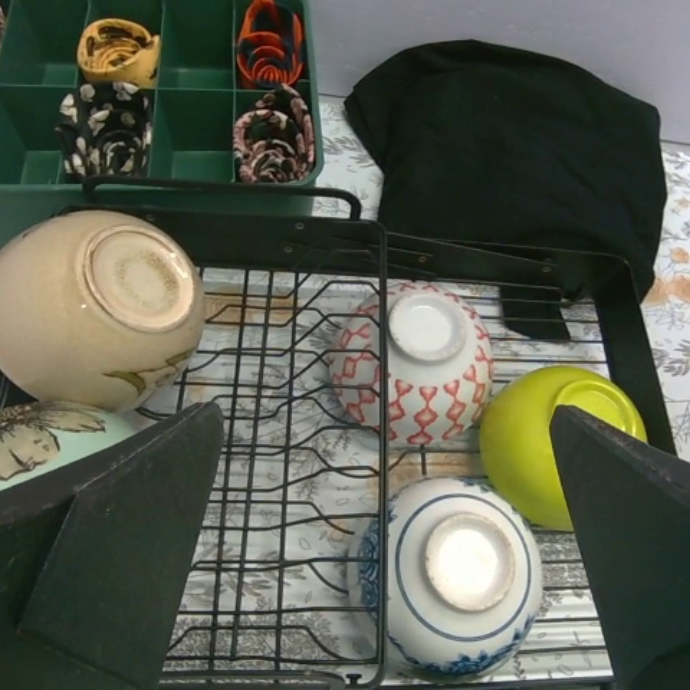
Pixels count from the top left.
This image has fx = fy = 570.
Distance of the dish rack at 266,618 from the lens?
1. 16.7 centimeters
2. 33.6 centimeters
2.
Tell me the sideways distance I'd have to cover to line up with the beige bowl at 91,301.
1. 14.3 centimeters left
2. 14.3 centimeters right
1.
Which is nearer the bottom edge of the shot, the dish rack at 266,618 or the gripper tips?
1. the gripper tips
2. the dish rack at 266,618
2.
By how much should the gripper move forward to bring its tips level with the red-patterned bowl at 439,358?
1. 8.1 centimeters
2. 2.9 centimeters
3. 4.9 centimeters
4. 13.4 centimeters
4.
